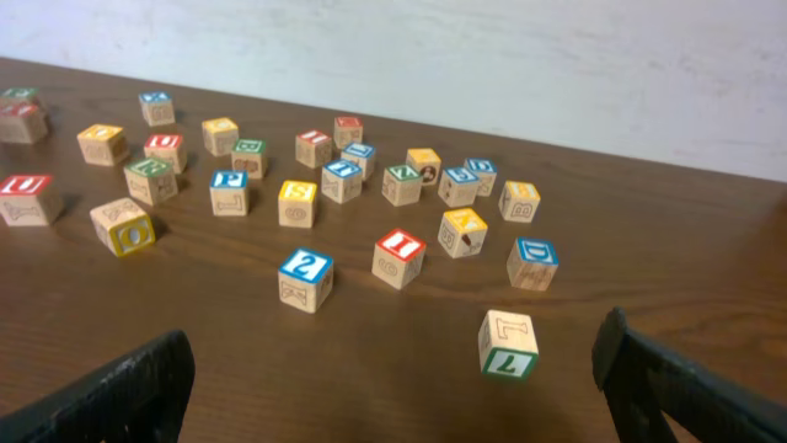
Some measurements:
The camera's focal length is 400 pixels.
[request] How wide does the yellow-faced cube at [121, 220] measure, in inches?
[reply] 1.5in
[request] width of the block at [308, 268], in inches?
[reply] 1.6in
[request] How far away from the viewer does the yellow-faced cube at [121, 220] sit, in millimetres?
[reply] 294mm
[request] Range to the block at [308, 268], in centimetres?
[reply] 27.9cm
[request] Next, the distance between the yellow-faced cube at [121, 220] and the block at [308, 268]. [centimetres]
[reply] 14.7cm
